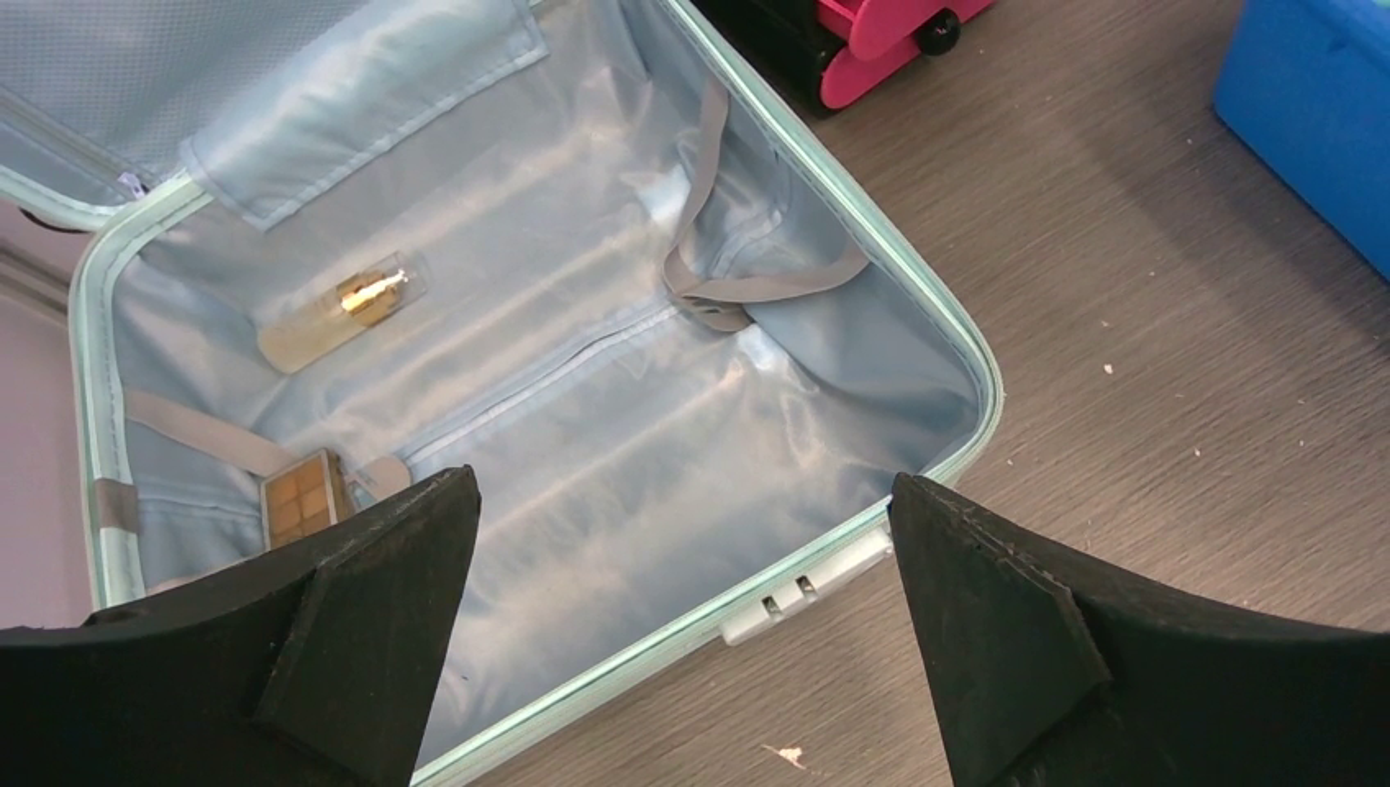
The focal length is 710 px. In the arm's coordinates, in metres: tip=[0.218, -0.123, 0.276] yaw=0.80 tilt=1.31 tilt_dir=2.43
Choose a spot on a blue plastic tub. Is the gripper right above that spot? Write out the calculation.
Blue plastic tub: at (1305, 74)
Where the gripper would land: (772, 601)
Error right in the picture ≈ 0.290 m
Error up in the picture ≈ 0.262 m
Picture right, in the arm's axes = (cos(yaw), sin(yaw)) = (cos(0.80), sin(0.80)) = (0.697, 0.717)
Picture up, in the arm's axes = (-sin(yaw), cos(yaw)) = (-0.717, 0.697)
Move = error right × picture right + error up × picture up = 0.290 × (0.697, 0.717) + 0.262 × (-0.717, 0.697) = (0.014, 0.391) m
Goal = tip + move = (0.218, -0.123) + (0.014, 0.391) = (0.232, 0.268) m
Length of the move = √(0.014² + 0.391²) = 0.391 m
Lined up (within 0.02 m)? 0.391 ≥ 0.02, so no
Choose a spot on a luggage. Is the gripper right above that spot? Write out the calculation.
Luggage: at (489, 245)
Where the gripper would land: (772, 601)
Error right in the picture ≈ -0.208 m
Error up in the picture ≈ 0.276 m
Picture right, in the arm's axes = (cos(yaw), sin(yaw)) = (cos(0.80), sin(0.80)) = (0.697, 0.717)
Picture up, in the arm's axes = (-sin(yaw), cos(yaw)) = (-0.717, 0.697)
Move = error right × picture right + error up × picture up = -0.208 × (0.697, 0.717) + 0.276 × (-0.717, 0.697) = (-0.343, 0.043) m
Goal = tip + move = (0.218, -0.123) + (-0.343, 0.043) = (-0.125, -0.080) m
Length of the move = √((-0.343)² + 0.043²) = 0.346 m
Lined up (within 0.02 m)? 0.346 ≥ 0.02, so no
